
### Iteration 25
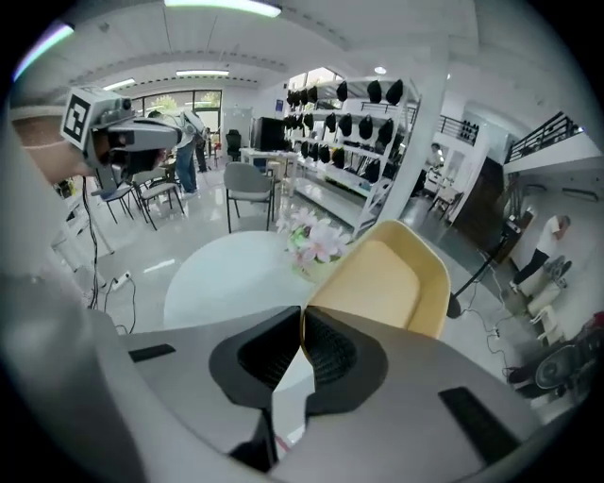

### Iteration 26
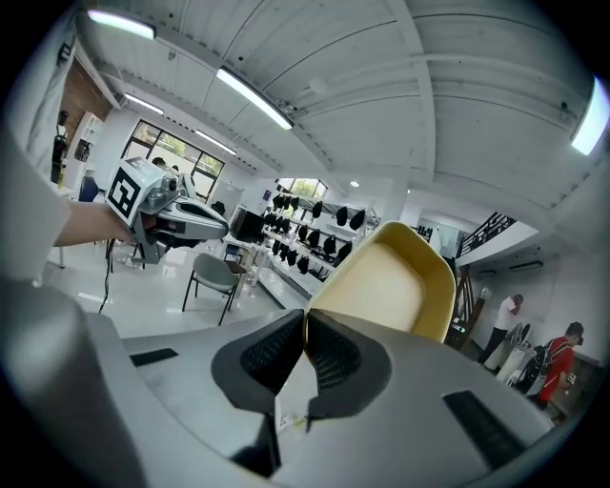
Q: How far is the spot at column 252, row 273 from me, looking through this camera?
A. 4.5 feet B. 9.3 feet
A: B
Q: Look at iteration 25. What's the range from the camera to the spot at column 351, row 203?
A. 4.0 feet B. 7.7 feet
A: B
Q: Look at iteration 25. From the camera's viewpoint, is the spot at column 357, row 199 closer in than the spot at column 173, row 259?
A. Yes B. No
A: B
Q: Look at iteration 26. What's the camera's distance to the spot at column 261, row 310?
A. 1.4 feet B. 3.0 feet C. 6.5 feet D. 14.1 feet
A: C
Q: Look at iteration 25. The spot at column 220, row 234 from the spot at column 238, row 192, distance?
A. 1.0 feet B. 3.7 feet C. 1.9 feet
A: C
